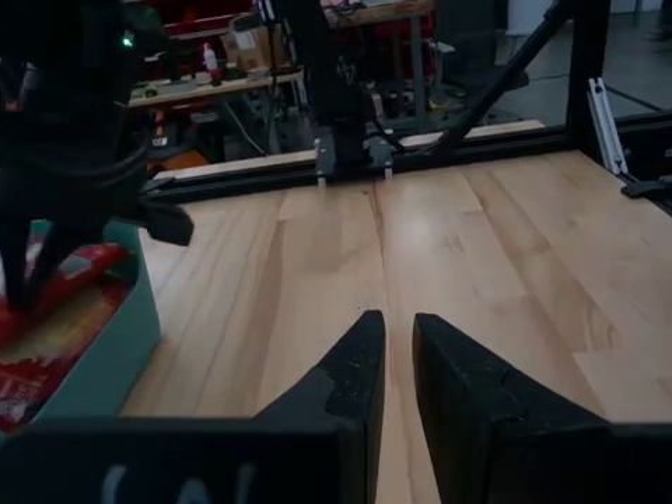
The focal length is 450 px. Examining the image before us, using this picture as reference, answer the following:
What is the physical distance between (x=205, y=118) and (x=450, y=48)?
5.847 feet

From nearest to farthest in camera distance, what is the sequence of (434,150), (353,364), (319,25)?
(353,364) < (319,25) < (434,150)

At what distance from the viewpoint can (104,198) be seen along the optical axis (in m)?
0.280

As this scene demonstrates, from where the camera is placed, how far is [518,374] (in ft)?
0.231

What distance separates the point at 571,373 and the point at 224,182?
62.9cm

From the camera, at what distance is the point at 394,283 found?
479mm

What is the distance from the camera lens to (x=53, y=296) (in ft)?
1.126

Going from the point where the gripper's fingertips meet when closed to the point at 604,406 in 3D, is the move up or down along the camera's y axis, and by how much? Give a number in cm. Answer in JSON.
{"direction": "down", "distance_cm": 9.0}

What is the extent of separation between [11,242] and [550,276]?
44.9 centimetres

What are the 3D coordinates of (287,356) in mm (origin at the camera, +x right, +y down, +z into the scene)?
(-43, 94, 411)

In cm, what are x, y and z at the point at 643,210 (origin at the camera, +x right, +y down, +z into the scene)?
(37.1, -5.0, 52.3)

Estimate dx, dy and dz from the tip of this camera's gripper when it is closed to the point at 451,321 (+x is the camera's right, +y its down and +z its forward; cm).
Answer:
(9.0, 4.4, 30.4)

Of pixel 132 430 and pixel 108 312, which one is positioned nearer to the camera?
pixel 132 430

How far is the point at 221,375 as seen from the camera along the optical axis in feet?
1.320

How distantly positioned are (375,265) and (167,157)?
2665mm

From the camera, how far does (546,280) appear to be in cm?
43.9

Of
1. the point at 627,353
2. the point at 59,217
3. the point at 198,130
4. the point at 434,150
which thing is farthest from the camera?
the point at 198,130

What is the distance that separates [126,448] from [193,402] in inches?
14.84

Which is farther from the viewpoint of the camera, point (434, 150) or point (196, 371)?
point (434, 150)

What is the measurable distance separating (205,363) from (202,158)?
2766 mm

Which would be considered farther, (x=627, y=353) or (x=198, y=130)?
(x=198, y=130)

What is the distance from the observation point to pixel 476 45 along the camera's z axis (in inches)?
123.93

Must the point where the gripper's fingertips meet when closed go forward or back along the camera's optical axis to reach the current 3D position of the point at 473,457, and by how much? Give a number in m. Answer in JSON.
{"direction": "back", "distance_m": 0.044}

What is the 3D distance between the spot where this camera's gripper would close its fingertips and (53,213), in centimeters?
25.6

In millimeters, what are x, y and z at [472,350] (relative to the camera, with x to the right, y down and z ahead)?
(25, 18, 81)

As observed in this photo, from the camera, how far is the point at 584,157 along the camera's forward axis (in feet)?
2.261

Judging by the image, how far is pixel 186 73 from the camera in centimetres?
338.5
